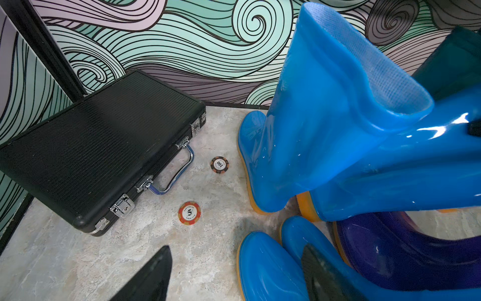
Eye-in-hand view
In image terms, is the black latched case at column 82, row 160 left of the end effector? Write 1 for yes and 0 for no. 1
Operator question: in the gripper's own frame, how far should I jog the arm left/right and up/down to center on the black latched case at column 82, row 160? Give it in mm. left by 248; down by 43
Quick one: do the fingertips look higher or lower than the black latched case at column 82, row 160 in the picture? lower
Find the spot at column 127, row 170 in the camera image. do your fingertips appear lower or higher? lower
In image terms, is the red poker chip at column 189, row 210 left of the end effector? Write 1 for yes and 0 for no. 1
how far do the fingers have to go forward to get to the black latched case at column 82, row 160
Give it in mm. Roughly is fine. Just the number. 175
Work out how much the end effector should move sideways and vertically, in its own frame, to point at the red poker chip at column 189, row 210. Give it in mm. left by 88; down by 140
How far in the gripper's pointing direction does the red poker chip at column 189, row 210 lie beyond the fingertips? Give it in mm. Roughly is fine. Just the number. 172
